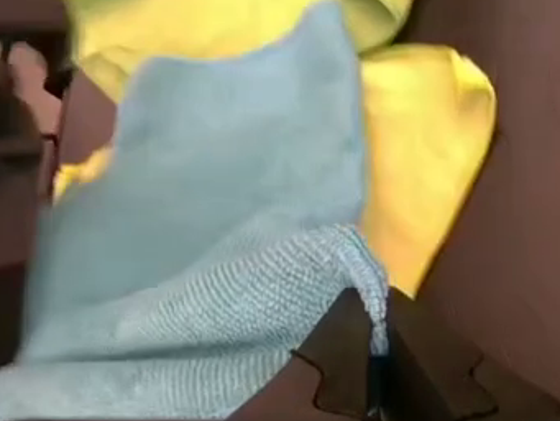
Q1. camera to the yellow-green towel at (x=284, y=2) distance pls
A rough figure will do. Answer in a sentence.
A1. From the lens, the yellow-green towel at (x=284, y=2) is about 33 cm away.

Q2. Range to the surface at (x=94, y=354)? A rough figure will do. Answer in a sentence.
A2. The surface at (x=94, y=354) lies at roughly 18 cm from the camera.

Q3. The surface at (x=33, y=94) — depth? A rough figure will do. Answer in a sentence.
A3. From the viewpoint of this photo, the surface at (x=33, y=94) is 44 cm away.

